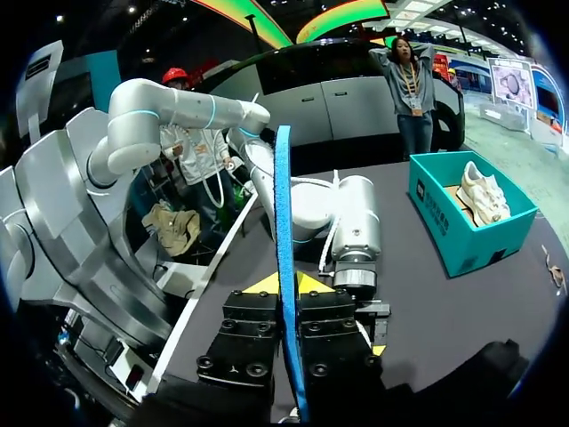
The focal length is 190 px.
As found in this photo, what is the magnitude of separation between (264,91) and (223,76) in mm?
733

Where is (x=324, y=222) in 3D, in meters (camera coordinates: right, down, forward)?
(0.069, 0.035, 0.360)

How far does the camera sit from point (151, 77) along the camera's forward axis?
343.3 centimetres

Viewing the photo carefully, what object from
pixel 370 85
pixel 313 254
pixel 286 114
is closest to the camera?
pixel 313 254

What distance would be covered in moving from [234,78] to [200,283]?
266.4 centimetres

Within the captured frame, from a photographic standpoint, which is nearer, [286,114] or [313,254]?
[313,254]

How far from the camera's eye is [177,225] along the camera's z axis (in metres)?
1.695

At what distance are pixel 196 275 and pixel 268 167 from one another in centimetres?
69.0

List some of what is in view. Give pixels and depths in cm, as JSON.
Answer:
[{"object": "insole", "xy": [284, 223], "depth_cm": 8.8}]

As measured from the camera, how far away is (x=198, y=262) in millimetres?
1489

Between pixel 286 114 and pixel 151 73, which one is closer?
pixel 286 114

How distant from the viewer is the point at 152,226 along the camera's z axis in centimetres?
97.7

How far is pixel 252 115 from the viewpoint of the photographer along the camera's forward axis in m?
0.527

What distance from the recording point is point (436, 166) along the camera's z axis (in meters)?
0.488

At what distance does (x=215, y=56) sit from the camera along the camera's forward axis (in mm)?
3679

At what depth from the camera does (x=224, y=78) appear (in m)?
2.236

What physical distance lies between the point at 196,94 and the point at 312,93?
6.926 ft

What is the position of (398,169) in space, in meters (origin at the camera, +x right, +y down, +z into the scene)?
(0.487, -0.156, 0.724)
